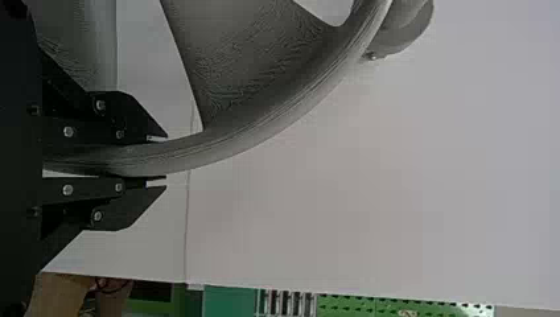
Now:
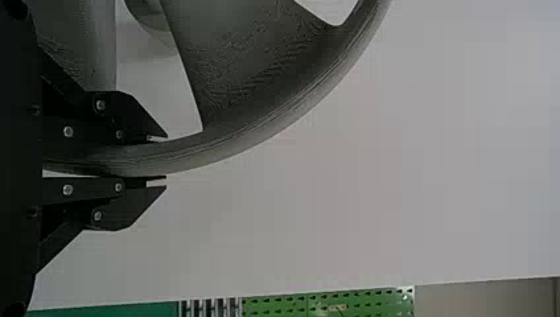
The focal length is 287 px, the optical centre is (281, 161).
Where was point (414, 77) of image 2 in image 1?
out of view
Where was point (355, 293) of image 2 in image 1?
[428, 302]
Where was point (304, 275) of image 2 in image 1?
[470, 286]
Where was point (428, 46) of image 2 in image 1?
out of view
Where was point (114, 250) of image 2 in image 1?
[295, 244]
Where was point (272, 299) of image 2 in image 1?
[341, 296]
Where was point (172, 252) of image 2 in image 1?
[346, 251]
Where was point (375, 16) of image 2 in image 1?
moved
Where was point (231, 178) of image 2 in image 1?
[406, 187]
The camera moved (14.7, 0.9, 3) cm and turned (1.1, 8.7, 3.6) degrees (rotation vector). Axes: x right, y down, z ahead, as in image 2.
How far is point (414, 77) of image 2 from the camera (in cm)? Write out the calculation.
Match in image 1: out of view, so can't triangulate
Depth by eye ≈ 33.6 cm
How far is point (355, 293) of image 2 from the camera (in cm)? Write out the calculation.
Match in image 1: (428, 302)
Lens distortion: small
Without the rotation = (428, 302) rotated by (-1.1, -8.7, -3.6) degrees = (386, 292)
Shift in x = 386 − 355 = 31 px
Pixels from centre = 386 − 281 = 105 px
Depth = (focal length × move right − pixels from centre × move ahead) / shift = (287 × 14.7 − 105 × 3) / 31 = (4218.9 − 315) / 31 = 3903.9 / 31 = 125.9 cm
